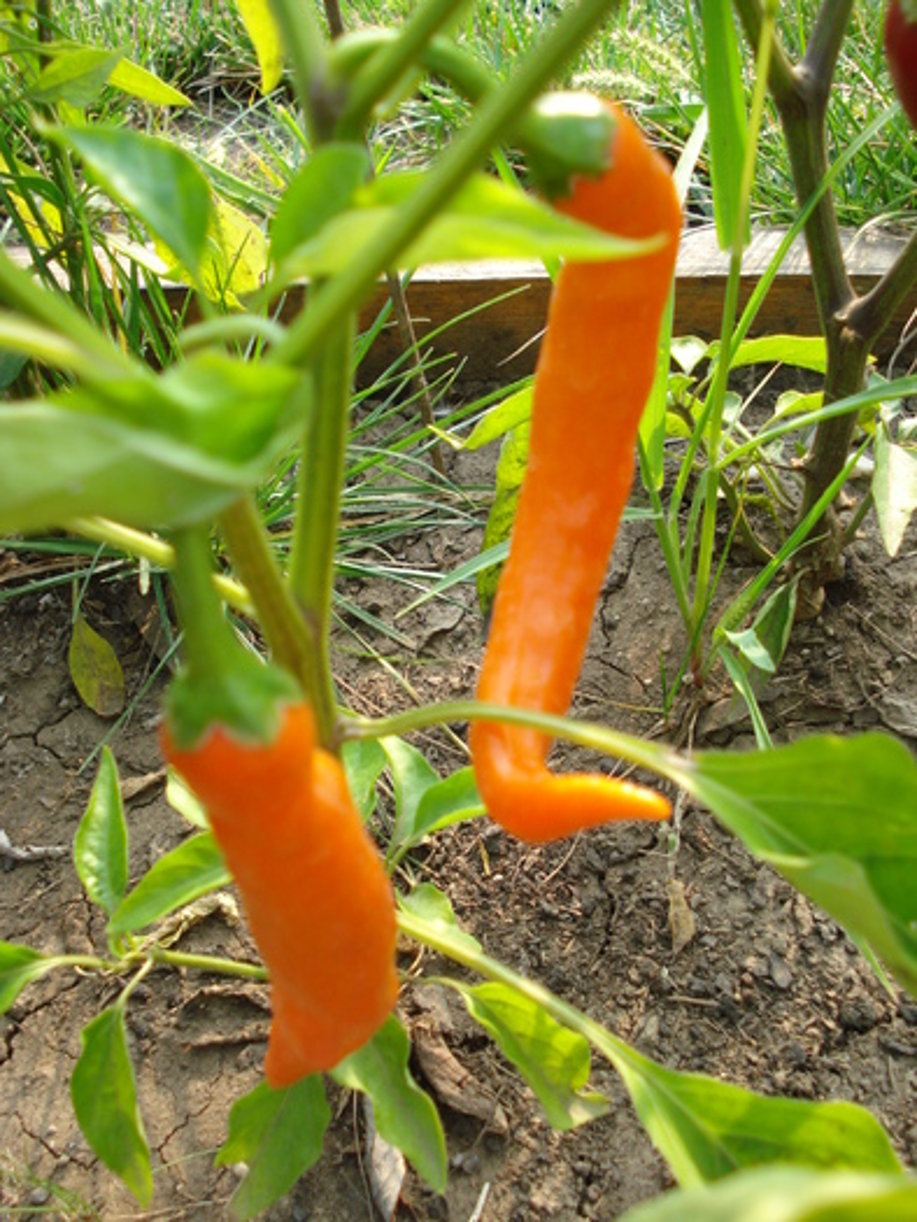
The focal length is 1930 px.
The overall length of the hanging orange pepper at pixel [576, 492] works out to 152 millimeters.
